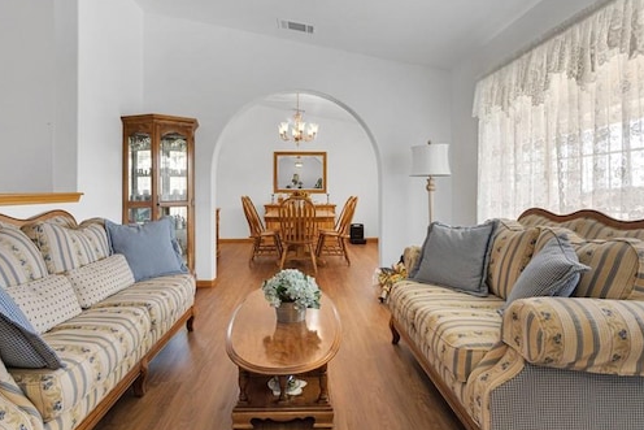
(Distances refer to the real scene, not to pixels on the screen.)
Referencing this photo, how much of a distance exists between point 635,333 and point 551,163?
1.72 meters

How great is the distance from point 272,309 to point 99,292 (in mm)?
1007

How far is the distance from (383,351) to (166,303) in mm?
1494

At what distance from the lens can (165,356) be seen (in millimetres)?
2552

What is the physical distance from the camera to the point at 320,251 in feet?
18.6

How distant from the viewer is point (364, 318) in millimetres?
3350

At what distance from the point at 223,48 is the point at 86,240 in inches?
112

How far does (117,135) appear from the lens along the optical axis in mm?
3665

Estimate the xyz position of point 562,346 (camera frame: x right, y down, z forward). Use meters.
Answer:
(0.81, 0.44, 1.32)

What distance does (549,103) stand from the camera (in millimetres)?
2749

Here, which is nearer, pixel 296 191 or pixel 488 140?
pixel 488 140

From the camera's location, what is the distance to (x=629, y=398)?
143 cm

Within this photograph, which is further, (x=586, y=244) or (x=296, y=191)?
(x=296, y=191)

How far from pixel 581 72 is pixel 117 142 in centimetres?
387

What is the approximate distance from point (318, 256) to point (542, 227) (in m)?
3.95

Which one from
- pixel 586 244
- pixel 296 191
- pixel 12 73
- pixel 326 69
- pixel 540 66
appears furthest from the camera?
pixel 296 191

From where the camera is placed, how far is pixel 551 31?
2.60m

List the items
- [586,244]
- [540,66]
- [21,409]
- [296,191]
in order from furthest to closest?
[296,191] → [540,66] → [586,244] → [21,409]

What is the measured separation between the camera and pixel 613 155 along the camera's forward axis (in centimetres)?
222

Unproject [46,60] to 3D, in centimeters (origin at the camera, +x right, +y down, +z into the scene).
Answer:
(-265, -148, 343)

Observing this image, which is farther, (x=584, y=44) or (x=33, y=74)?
(x=33, y=74)

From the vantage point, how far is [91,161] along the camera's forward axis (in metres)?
3.15

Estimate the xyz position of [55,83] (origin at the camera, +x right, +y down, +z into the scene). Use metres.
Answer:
(-2.15, -1.06, 2.89)
